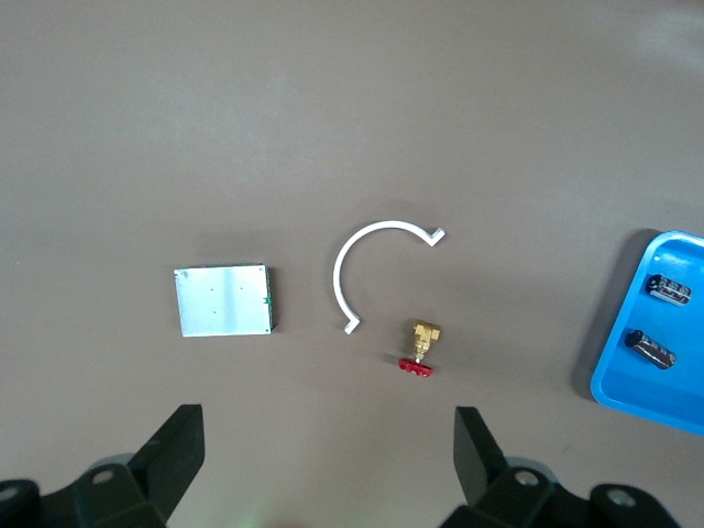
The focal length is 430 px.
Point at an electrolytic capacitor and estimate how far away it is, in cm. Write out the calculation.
Location: (639, 341)
Edge pixels: (628, 334), (672, 364)
Apparent span = √((672 - 628)² + (364 - 334)²) = 53 px
True span ≈ 7.2 cm
Depth = focal length · true span / apparent span = 430 · 7.2 / 53 = 58.4 cm
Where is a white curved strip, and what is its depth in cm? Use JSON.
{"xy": [392, 224], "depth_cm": 59.2}
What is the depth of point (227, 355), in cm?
65.1
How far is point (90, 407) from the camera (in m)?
0.672
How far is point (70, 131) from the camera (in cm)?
60.6
